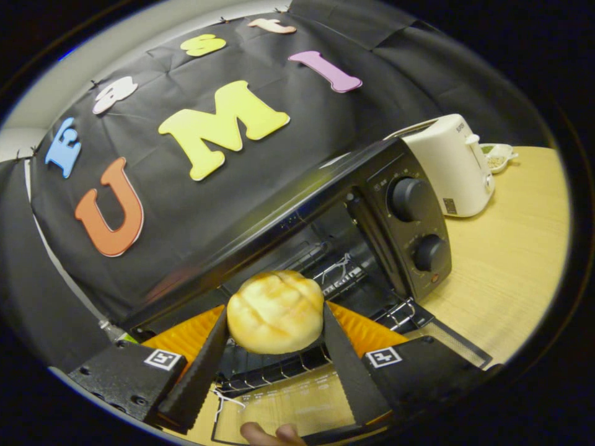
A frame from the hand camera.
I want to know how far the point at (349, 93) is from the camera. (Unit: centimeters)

Maybe 54 cm.

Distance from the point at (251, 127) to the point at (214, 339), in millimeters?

My estimate is 585 mm.

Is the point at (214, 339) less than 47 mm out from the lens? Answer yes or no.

no

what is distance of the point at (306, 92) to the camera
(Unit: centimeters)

Around 52 cm.

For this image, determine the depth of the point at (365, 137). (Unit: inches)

Looks like 22 in.

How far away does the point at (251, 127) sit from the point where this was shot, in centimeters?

51 cm from the camera.

